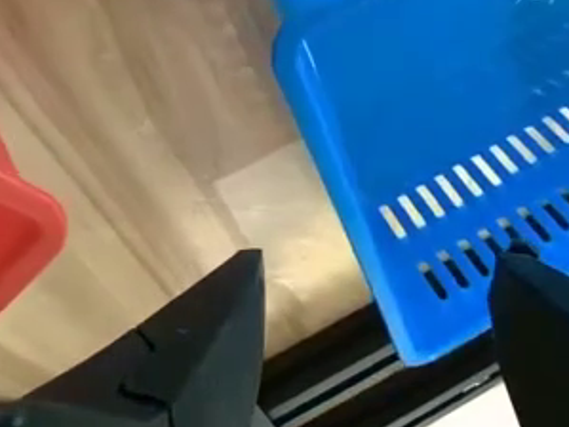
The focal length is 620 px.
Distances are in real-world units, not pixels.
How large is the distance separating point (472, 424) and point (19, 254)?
0.307 meters

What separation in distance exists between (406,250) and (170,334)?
131 mm

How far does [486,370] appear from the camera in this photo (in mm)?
273

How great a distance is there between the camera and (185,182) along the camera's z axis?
18.6 cm

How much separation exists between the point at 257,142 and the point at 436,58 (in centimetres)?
6.1

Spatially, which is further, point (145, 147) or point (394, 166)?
point (394, 166)

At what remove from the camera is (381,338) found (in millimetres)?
238

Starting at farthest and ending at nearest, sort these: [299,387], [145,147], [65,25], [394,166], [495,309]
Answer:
[299,387] → [394,166] → [145,147] → [65,25] → [495,309]

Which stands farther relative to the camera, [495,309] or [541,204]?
[541,204]

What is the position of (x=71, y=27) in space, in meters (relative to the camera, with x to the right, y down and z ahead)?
(-0.050, -0.044, 0.147)

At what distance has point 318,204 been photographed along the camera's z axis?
0.688 ft

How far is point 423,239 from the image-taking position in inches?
7.65

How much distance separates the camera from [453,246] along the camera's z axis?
19.0 centimetres

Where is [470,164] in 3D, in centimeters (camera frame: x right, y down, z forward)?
(6.4, -1.7, 20.5)

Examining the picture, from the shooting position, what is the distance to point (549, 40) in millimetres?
195

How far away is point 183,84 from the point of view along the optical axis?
166 mm

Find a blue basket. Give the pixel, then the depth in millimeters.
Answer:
(562, 33), 195 millimeters

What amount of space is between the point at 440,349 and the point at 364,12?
9.6 centimetres
